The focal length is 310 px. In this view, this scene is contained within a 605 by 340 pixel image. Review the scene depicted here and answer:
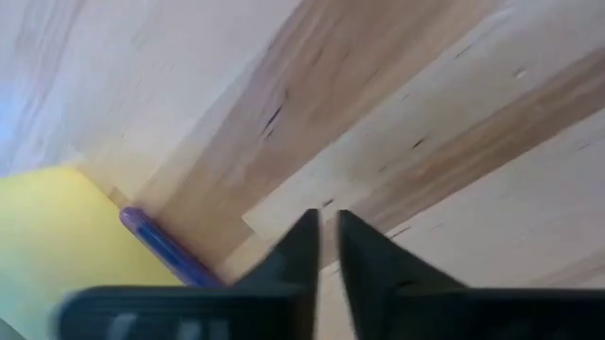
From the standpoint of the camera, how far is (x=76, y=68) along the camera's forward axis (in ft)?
0.45

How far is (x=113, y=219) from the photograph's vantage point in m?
0.16

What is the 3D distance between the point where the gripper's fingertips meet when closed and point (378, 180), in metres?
0.03

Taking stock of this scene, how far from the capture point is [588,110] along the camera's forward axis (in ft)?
0.30

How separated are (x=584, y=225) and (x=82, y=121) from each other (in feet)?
0.71

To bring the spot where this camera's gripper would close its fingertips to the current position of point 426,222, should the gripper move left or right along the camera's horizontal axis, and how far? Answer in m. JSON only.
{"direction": "right", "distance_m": 0.039}

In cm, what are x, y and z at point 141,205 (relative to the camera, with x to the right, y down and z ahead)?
(-8.7, 1.7, 16.3)

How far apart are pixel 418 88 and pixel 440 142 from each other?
0.068 ft

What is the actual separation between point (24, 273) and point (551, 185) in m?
0.20

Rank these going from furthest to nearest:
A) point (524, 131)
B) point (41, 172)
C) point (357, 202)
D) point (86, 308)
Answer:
point (41, 172) → point (357, 202) → point (524, 131) → point (86, 308)

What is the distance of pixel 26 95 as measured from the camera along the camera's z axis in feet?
0.50

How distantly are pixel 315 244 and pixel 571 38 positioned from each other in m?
0.09

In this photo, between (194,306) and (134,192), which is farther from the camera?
(134,192)

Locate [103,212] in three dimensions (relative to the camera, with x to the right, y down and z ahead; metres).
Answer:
(-0.105, 0.021, 0.159)

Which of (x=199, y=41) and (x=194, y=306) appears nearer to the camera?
(x=194, y=306)

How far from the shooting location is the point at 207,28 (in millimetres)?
114

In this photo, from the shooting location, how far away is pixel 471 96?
10.0 cm

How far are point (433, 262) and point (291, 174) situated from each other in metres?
0.07

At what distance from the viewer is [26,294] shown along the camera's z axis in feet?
0.39

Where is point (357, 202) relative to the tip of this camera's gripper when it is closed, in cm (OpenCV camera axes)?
(1.2, -0.7, 1.7)

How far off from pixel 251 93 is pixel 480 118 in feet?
0.27

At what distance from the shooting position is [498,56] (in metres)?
0.09

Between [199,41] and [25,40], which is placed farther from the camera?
[25,40]

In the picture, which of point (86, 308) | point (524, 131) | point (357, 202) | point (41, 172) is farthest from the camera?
point (41, 172)

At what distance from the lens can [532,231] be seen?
0.367 ft

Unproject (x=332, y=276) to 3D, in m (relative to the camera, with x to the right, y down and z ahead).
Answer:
(0.013, 0.050, 0.147)

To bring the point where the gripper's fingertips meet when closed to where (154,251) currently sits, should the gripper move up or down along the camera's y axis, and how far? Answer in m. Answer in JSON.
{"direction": "down", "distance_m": 0.022}
